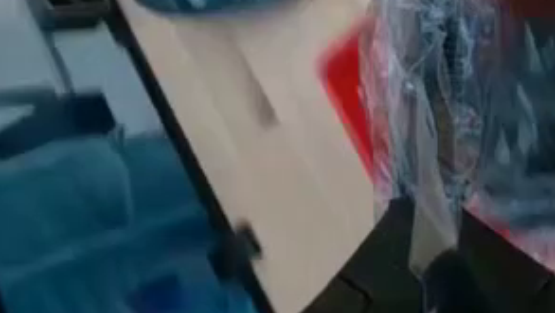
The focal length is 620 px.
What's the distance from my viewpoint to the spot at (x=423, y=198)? Roughly 9.8 cm.
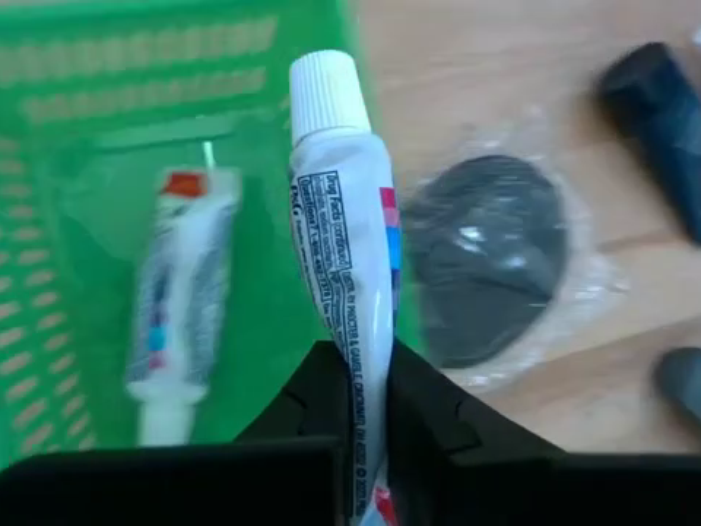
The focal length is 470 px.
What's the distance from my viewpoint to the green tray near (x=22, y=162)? Roughly 15.2 cm.
